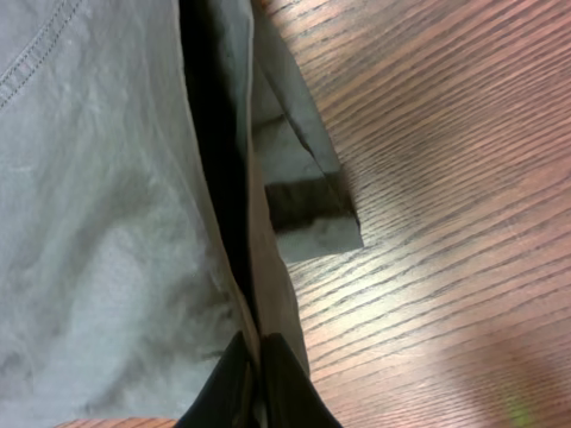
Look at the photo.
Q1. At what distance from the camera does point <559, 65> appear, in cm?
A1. ~16.9 cm

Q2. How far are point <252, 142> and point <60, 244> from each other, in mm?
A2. ~141 mm

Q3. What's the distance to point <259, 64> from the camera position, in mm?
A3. ~179 mm

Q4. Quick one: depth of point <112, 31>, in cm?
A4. ~18.0 cm

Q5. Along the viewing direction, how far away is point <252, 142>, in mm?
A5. ~193 mm

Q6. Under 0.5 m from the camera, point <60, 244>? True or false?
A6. True

